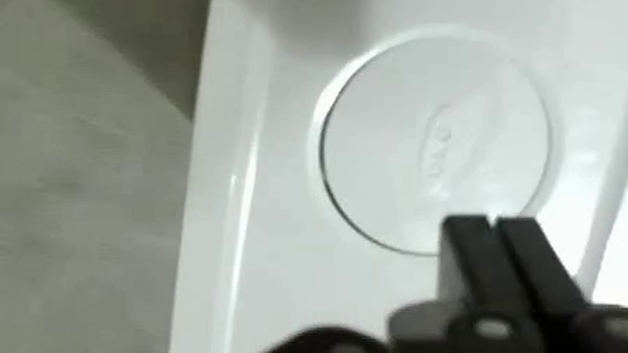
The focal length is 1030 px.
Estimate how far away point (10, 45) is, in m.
0.379
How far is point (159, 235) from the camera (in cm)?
40.8
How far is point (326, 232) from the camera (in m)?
0.227
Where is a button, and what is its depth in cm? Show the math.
Position in the image: (389, 144)
Edge pixels: (324, 186), (541, 90)
Size in the image = √((541 − 324)² + (186 − 90)²) = 237 px
Physical size ≈ 5.1 cm
Distance from the camera = focal length × physical size ÷ size in the image = 1030 × 5.1 ÷ 237 = 22.2 cm
